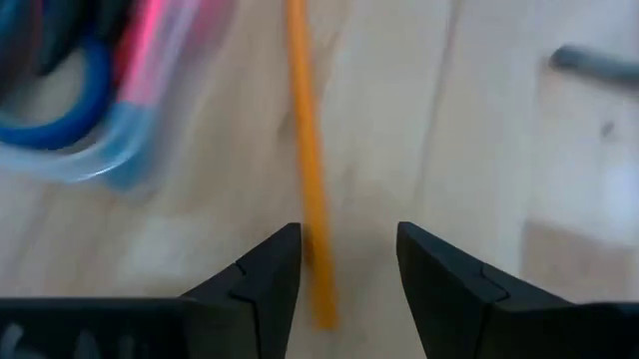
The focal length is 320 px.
<question>Identify whichever of the surface at 258,284 and the surface at 464,62 lies farther from the camera.</question>
<answer>surface at 464,62</answer>
<question>I need the actual distance from the orange pencil at 308,150 to the surface at 308,318, not the on-screen one. Answer in inches. No need to be exact.</question>
<answer>2</answer>
<question>distance from camera to the orange pencil at 308,150? Answer in inches. No need to be exact.</question>
<answer>4</answer>
<question>Going by depth from the camera, is the surface at 535,21 the nearer one relative to the surface at 308,318?</question>
<answer>No.</answer>
